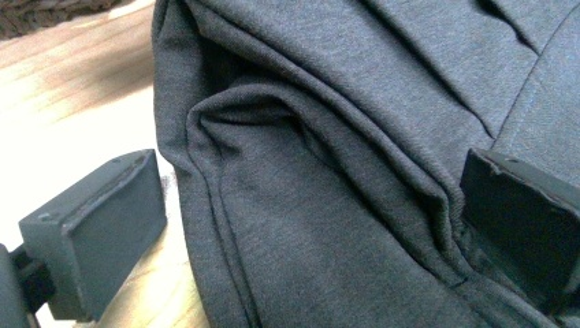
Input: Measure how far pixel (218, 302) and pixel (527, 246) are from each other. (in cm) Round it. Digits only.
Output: 8
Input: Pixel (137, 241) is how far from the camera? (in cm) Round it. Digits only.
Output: 7
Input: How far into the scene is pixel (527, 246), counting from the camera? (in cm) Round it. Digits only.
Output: 7
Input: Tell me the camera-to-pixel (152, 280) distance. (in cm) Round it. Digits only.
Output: 9
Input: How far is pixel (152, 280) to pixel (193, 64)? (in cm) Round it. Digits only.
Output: 7
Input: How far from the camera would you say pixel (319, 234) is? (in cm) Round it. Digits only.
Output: 8
